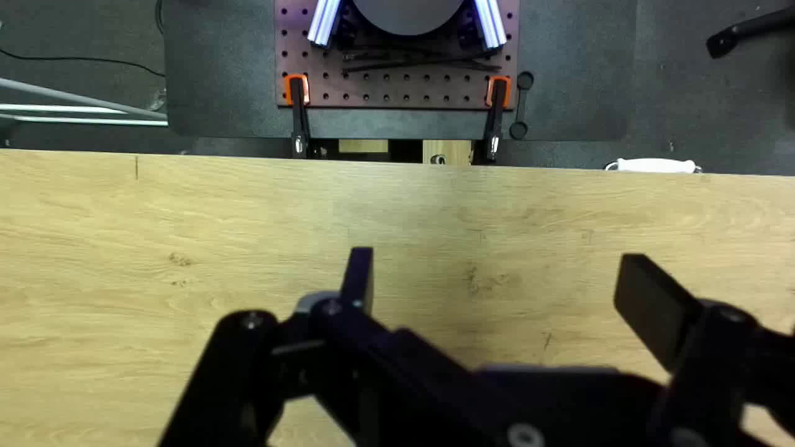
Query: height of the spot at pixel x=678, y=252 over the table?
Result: about 0 millimetres
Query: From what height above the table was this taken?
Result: about 517 millimetres
